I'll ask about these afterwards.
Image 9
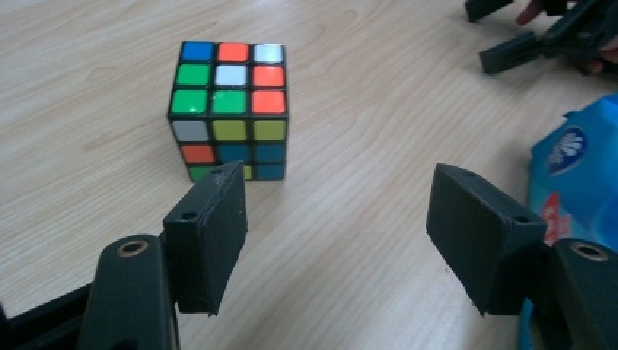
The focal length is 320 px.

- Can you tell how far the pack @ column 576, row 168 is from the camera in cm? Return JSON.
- {"answer_cm": 17.0}
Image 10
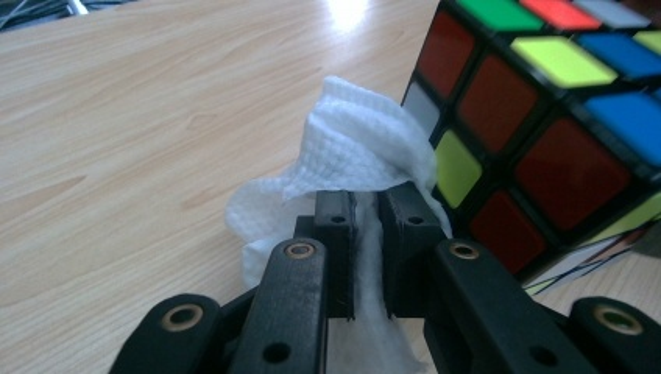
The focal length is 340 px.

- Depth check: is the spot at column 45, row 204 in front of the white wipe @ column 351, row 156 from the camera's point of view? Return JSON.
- {"answer": false}
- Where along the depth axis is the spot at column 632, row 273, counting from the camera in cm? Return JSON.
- {"answer_cm": 17.0}
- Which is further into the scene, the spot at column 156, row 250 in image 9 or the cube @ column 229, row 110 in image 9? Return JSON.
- {"answer": "cube @ column 229, row 110 in image 9"}
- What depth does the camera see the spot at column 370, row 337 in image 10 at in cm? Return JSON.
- {"answer_cm": 7.7}
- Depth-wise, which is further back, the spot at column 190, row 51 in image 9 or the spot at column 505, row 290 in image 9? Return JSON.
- {"answer": "spot at column 190, row 51 in image 9"}
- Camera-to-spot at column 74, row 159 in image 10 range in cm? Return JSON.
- {"answer_cm": 19.9}
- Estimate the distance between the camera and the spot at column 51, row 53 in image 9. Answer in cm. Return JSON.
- {"answer_cm": 23.2}
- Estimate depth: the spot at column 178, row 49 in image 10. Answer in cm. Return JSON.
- {"answer_cm": 27.5}
